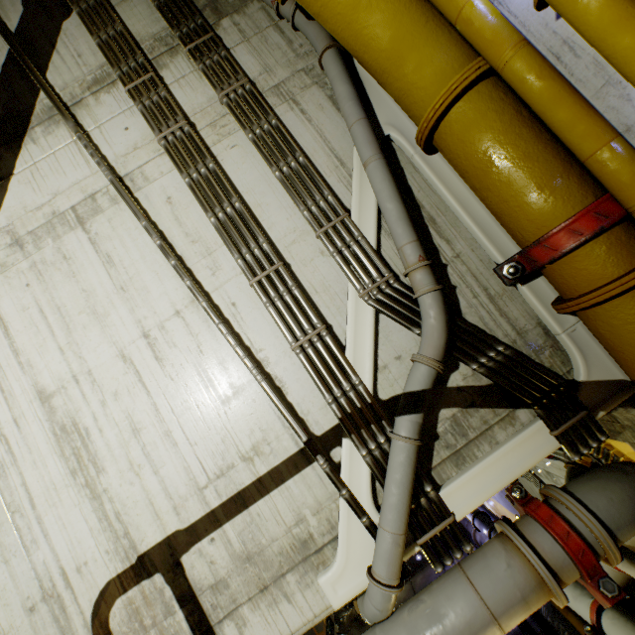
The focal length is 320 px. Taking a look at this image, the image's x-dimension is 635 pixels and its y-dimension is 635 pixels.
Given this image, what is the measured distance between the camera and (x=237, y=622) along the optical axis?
9.88 ft

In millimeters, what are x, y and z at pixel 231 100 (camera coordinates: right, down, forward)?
(-1051, -2655, 3889)

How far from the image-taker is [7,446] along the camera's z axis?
3383mm

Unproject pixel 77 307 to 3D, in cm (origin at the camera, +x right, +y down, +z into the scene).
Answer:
(-273, -12, 362)

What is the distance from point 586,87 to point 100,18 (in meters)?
5.63

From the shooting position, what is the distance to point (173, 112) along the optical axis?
12.7 ft

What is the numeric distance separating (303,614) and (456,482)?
6.28 ft

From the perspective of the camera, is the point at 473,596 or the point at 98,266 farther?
the point at 98,266

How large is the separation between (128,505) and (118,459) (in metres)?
0.46

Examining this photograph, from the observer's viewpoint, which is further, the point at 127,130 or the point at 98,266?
the point at 127,130

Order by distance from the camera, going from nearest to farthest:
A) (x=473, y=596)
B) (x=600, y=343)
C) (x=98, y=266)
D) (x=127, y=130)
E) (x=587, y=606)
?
(x=473, y=596)
(x=600, y=343)
(x=98, y=266)
(x=127, y=130)
(x=587, y=606)

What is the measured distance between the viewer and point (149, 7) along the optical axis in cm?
432

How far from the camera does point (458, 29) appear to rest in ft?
8.86

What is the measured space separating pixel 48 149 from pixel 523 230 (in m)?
5.56

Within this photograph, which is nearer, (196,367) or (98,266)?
(196,367)

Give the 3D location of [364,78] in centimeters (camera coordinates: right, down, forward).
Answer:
(58, -291, 388)

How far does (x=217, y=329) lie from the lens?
351 cm

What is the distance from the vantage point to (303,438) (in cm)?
314

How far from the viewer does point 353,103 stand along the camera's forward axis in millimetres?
3496

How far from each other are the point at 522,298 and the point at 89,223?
5038mm

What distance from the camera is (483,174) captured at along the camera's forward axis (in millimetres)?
2979

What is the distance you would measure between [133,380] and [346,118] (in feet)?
12.2

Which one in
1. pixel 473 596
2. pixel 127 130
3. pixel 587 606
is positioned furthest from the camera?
pixel 587 606
